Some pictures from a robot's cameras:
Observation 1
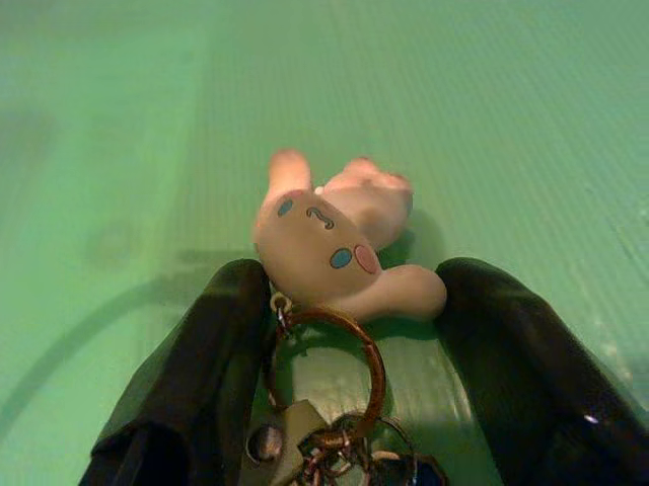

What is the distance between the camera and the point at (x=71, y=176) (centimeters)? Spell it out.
Fifteen centimetres.
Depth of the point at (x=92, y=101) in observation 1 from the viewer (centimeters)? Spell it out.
Seventeen centimetres.
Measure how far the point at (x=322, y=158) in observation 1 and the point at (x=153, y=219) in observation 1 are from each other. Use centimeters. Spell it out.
Six centimetres.
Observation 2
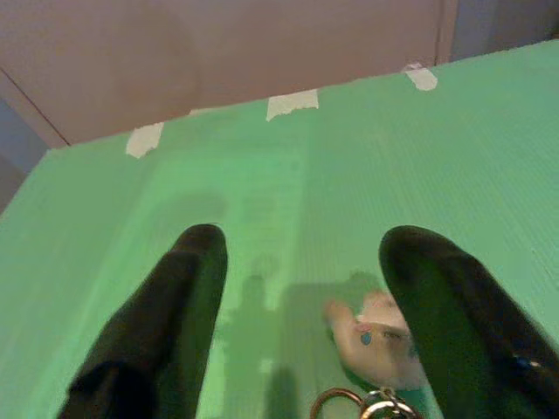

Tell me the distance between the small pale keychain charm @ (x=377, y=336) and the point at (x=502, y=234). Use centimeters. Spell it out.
Nine centimetres.
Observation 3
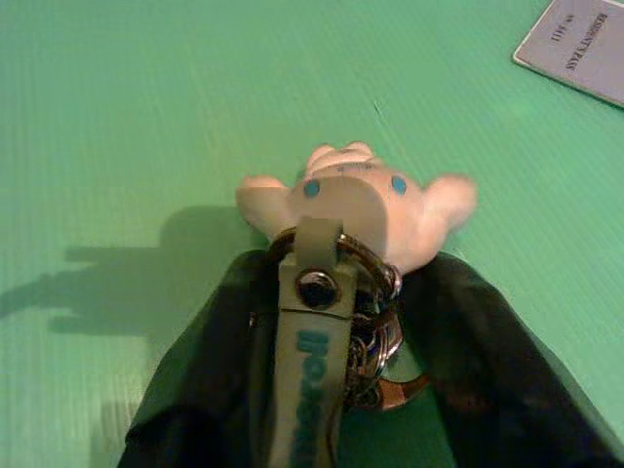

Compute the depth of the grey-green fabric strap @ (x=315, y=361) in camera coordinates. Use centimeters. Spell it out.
Eight centimetres.
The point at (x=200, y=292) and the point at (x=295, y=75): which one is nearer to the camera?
The point at (x=200, y=292).
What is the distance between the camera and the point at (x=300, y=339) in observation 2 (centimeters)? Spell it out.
Seventeen centimetres.
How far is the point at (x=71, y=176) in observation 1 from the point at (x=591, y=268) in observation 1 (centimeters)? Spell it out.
Seventeen centimetres.
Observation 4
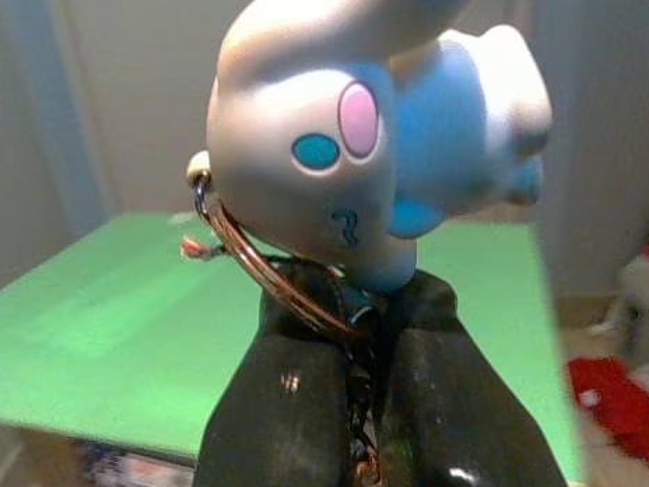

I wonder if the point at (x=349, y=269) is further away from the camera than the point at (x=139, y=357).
Nope.
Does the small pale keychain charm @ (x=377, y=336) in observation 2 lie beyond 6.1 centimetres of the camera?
Yep.
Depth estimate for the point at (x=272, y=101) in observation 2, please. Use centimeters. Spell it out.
Thirty-one centimetres.
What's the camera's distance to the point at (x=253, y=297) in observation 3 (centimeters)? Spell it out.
Eight centimetres.
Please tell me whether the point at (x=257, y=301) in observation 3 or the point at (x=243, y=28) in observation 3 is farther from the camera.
The point at (x=243, y=28) in observation 3.
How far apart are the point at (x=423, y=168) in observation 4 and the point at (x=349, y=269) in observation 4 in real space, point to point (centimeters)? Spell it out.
Two centimetres.
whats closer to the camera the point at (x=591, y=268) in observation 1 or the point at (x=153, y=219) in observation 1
The point at (x=591, y=268) in observation 1.
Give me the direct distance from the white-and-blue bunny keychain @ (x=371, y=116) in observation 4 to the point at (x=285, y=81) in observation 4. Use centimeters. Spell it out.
One centimetre.
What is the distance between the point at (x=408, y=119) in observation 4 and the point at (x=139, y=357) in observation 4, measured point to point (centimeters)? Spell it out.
Forty-nine centimetres.
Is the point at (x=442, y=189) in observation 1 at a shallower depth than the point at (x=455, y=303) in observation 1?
Nope.
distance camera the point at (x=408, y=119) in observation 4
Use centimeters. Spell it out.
Eight centimetres.
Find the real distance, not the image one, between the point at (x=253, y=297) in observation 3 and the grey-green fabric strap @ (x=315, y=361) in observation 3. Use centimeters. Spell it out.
Two centimetres.
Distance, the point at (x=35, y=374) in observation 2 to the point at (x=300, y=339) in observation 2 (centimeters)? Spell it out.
Fifteen centimetres.
